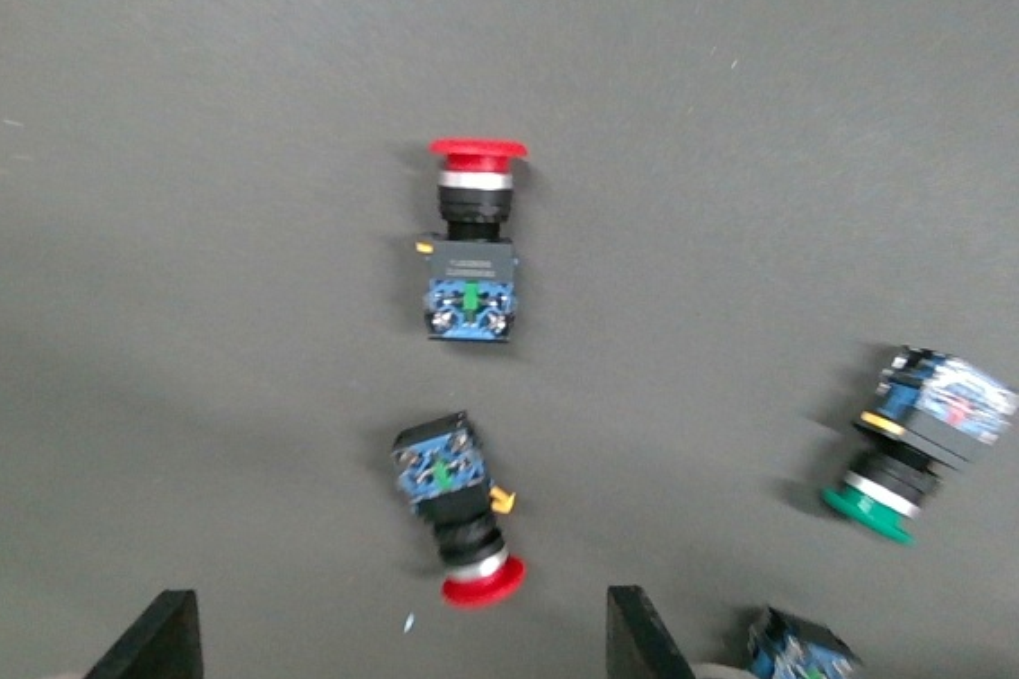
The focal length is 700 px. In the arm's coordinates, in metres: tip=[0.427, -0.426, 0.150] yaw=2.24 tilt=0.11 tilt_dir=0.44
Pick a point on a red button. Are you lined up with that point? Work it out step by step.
Red button: pixel (460, 512)
Spot straight below the gripper: (432, 459)
Error right in the image ≈ 0.011 m
Error up in the image ≈ -0.024 m
Image right, in the arm's axes = (cos(yaw), sin(yaw)) = (cos(2.24), sin(2.24)) = (-0.620, 0.784)
Image up, in the arm's axes = (-sin(yaw), cos(yaw)) = (-0.784, -0.620)
Move = error right × image right + error up × image up = 0.011 × (-0.620, 0.784) + (-0.024) × (-0.784, -0.620) = (0.012, 0.024) m
Target = tip + move = (0.427, -0.426) + (0.012, 0.024) = (0.439, -0.402) m
Distance to move = √(0.012² + 0.024²) = 0.027 m
Lined up (within 0.02 m)? 0.027 ≥ 0.02, so no
